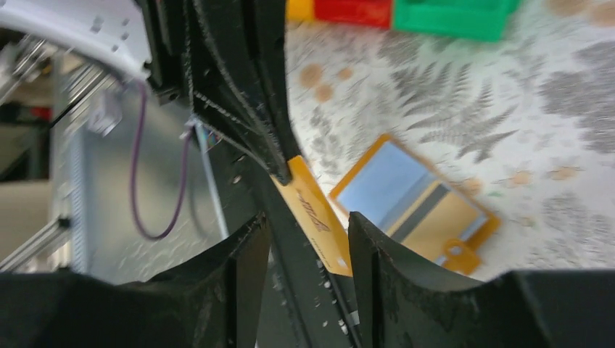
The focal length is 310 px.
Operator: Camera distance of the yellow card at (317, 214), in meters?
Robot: 0.194 meters.
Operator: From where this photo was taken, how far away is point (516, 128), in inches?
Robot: 12.4 inches.
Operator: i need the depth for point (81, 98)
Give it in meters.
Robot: 0.784 meters.
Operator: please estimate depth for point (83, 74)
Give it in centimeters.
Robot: 81.5 centimeters.
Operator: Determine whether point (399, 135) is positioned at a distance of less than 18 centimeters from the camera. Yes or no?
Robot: No.
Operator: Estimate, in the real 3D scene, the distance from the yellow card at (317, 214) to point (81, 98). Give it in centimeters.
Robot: 85.9 centimeters.
